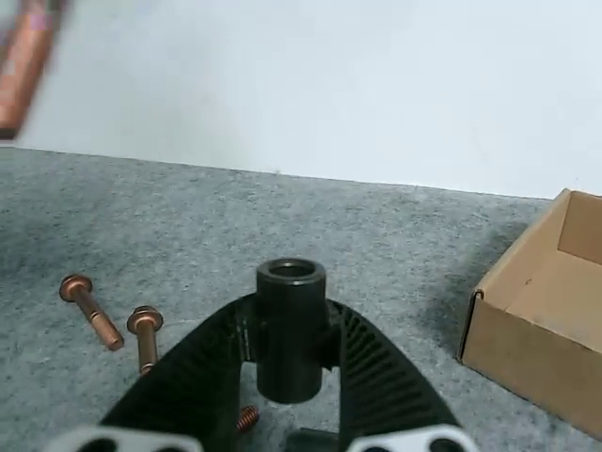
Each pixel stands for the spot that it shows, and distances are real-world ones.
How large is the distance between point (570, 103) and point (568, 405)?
10.53 inches

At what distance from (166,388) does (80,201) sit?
15.99 inches

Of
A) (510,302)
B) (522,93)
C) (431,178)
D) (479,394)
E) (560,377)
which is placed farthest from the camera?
(431,178)

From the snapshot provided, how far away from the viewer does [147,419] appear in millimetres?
77

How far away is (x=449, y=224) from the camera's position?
14.36 inches

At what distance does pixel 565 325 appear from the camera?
0.844 ft

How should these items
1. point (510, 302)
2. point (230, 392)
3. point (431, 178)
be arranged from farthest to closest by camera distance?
point (431, 178), point (510, 302), point (230, 392)

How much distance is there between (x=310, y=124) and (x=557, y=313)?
279 millimetres

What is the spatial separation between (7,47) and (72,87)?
1.609 feet

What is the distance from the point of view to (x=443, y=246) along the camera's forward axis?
1.111 ft

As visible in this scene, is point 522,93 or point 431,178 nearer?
point 522,93

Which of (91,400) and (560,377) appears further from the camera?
(91,400)

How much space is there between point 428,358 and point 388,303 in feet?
0.161

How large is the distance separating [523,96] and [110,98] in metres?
0.434

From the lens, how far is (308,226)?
371 millimetres

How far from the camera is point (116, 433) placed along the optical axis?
7.0 centimetres

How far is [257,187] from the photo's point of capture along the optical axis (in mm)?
441

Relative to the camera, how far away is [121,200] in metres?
0.431

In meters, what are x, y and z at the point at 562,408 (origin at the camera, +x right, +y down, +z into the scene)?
(0.119, 0.086, 0.202)

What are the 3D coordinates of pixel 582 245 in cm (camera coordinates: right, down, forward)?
(19.8, 1.3, 31.1)

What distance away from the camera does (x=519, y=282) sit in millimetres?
271

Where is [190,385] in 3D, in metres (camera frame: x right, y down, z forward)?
(-0.025, 0.033, 0.087)

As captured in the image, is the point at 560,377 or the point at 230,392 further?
the point at 560,377
